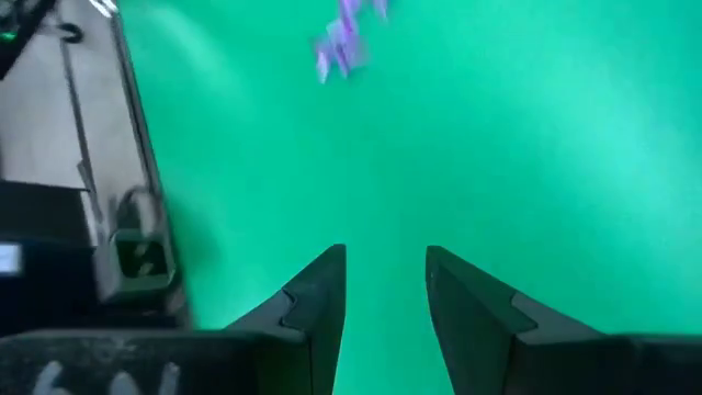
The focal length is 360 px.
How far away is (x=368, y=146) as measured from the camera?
237 mm

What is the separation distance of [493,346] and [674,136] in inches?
6.79

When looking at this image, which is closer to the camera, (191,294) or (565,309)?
(565,309)

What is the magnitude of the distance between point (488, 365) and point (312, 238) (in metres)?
0.190

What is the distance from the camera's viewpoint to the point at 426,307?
0.206 meters

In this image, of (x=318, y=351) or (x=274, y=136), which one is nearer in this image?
(x=318, y=351)

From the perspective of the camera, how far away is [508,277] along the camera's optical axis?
0.189 meters

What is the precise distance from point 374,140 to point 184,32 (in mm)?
242

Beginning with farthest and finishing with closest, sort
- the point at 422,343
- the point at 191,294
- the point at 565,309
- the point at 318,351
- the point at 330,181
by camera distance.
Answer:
the point at 191,294 → the point at 330,181 → the point at 422,343 → the point at 565,309 → the point at 318,351

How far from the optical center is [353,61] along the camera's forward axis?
9.75 inches

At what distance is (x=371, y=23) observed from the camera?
0.245 m

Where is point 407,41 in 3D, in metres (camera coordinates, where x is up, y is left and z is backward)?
(0.103, -0.036, -0.232)

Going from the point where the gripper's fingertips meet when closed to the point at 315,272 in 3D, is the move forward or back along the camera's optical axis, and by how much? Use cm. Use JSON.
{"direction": "back", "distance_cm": 2.6}

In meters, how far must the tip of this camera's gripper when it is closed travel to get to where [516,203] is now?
0.117

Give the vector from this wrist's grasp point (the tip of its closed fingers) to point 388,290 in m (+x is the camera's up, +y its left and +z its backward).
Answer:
(-0.038, -0.012, -0.112)

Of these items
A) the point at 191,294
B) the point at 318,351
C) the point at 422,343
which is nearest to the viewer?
the point at 318,351

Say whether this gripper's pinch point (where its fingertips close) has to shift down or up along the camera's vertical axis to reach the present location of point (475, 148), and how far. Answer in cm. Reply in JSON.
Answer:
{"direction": "up", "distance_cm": 4.8}

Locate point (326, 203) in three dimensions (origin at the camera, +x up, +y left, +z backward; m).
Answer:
(-0.003, 0.018, -0.247)

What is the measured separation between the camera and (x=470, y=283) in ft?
0.253

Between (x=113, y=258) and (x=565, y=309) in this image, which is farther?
(x=113, y=258)

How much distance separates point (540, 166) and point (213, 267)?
0.808 ft

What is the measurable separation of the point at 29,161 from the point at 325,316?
9.975 ft

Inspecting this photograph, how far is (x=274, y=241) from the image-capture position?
26.3 cm

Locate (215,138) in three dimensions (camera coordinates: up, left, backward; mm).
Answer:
(52, 118, -305)

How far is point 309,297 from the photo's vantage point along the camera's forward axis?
0.071 metres

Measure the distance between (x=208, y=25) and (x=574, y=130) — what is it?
1.029 feet

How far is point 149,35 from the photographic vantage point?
37.3 centimetres
